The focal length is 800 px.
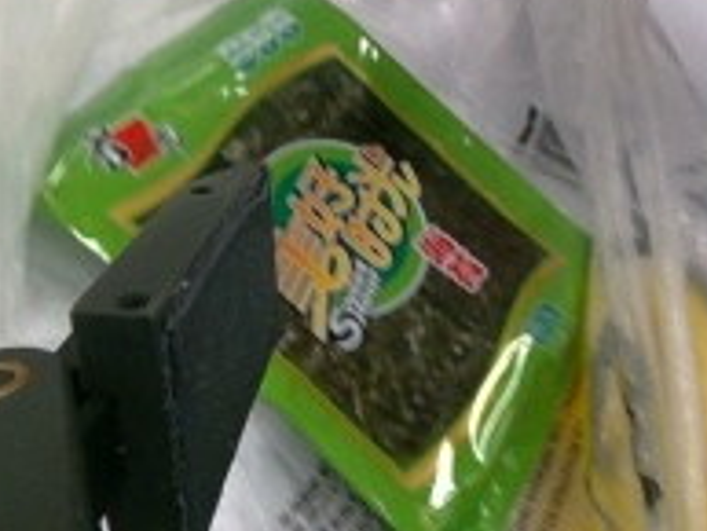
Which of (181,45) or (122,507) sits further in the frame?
(181,45)

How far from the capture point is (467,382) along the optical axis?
0.657 feet

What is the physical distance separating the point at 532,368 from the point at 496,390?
1.3 centimetres

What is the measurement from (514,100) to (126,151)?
0.456 feet

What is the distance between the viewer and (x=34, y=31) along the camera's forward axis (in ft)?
0.73

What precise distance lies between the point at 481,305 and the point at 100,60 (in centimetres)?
12.6

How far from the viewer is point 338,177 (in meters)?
0.21

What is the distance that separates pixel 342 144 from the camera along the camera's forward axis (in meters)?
0.22

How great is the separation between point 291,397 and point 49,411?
11.3 centimetres

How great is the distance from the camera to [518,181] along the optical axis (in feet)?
0.77

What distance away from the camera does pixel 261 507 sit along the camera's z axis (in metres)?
0.19

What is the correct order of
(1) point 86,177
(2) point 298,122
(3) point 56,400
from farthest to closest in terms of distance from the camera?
(2) point 298,122 > (1) point 86,177 > (3) point 56,400

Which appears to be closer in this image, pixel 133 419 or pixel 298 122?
pixel 133 419

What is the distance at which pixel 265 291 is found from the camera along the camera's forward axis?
0.10 m

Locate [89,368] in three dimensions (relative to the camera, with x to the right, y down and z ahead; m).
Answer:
(-0.024, 0.009, 0.077)

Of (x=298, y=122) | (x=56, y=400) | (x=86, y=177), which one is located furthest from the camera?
(x=298, y=122)

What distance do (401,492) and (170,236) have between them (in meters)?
0.11

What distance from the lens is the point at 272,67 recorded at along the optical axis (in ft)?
0.71

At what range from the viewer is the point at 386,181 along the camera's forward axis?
220 mm

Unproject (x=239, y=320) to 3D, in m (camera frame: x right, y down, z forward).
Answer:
(-0.013, 0.006, 0.093)

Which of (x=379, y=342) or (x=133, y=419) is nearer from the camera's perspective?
(x=133, y=419)

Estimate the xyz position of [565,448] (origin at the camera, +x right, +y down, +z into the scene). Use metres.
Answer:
(0.057, 0.049, 0.210)

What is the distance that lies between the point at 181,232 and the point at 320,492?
12.2cm
